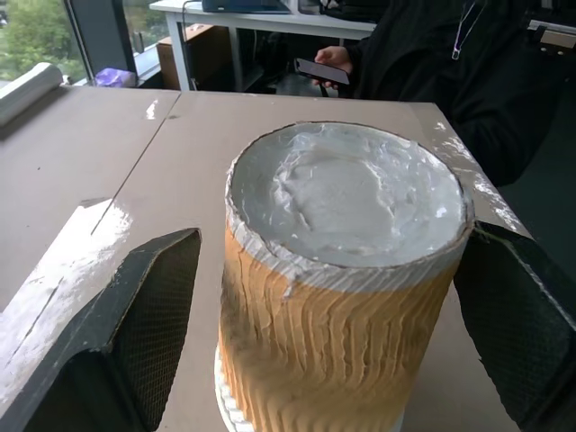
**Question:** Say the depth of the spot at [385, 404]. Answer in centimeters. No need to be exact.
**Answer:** 9 centimeters

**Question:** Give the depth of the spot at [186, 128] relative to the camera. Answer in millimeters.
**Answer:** 433 millimeters

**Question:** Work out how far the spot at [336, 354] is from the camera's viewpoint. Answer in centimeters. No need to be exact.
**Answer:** 7 centimeters

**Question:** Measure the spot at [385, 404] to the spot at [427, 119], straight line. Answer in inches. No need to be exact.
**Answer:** 19 inches

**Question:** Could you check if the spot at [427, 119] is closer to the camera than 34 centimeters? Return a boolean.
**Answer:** False

